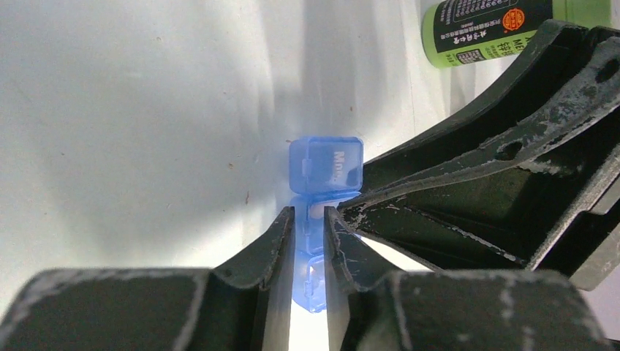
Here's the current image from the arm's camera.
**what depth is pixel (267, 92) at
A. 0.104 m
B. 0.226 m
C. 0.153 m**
C

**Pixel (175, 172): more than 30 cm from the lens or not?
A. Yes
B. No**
B

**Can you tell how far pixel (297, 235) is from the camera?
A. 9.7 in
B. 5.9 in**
B

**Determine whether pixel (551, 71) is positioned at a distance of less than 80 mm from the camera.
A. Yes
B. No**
B

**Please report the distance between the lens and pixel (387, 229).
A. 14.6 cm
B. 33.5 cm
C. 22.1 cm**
A

